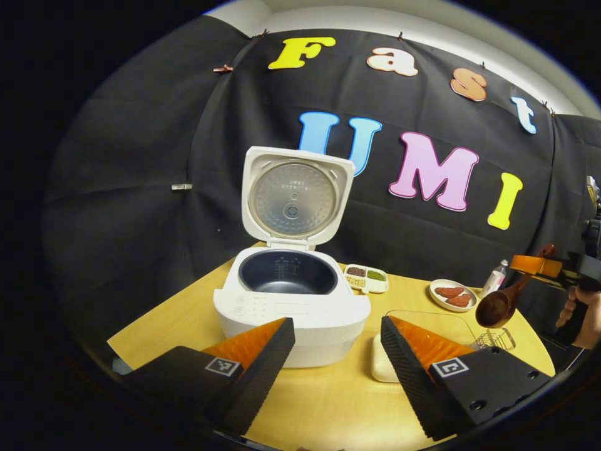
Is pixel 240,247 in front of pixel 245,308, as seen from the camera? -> no
